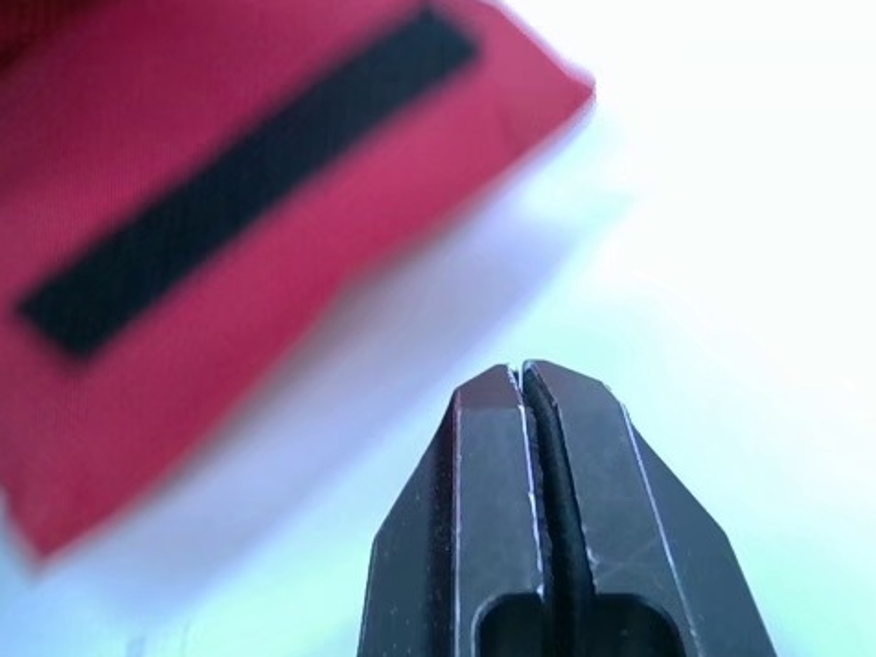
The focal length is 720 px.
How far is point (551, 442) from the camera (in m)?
0.073
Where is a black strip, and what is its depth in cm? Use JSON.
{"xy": [153, 253], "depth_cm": 14.7}
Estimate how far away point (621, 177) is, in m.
0.205
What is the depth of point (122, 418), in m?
0.133
